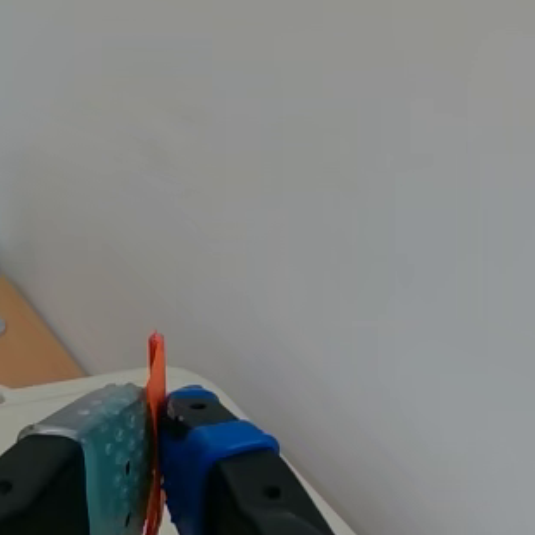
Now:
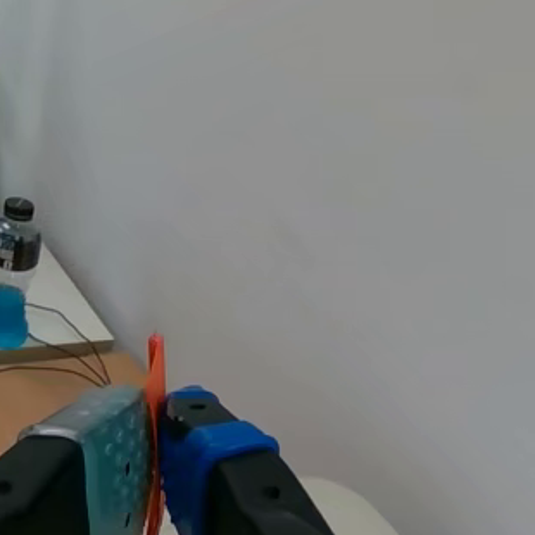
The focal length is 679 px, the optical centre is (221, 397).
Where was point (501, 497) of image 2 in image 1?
[335, 381]
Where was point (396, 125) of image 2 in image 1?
[243, 38]
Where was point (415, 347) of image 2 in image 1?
[262, 249]
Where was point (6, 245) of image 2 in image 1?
out of view
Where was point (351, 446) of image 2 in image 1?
[209, 347]
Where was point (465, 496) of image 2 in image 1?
[305, 383]
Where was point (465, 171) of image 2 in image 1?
[301, 81]
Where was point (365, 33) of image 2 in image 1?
out of view
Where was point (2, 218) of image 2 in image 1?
out of view
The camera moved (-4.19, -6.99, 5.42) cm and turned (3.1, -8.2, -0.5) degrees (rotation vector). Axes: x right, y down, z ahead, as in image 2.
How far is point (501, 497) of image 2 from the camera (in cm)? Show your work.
Match in image 1: (335, 381)
Lens distortion: small
Corrected for the turn = (335, 381) rotated by (-3.1, 8.2, 0.5) degrees = (438, 419)
Disparity in y = 419 - 497 = -78 px
Pixels from centre = 419 - 397 = 22 px
Depth = (focal length × move down - pixels from centre × move ahead) / disparity = (679 × (-6.99) - 22 × 5.42) / (-78) = (-4746.21 - 119.24) / (-78) = -4865.45 / (-78) = 62.4 cm
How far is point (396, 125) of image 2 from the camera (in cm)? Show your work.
Match in image 1: (243, 38)
Lens distortion: small
Corrected for the turn = (243, 38) rotated by (-3.1, 8.2, 0.5) degrees = (342, 79)
Disparity in x = 342 - 396 = -54 px
Pixels from centre = 342 - 221 = 121 px
Depth = (focal length × move right - pixels from centre × move ahead) / disparity = (679 × (-4.19) - 121 × 5.42) / (-54) = (-2845.01 - 655.82) / (-54) = -3500.83 / (-54) = 64.8 cm
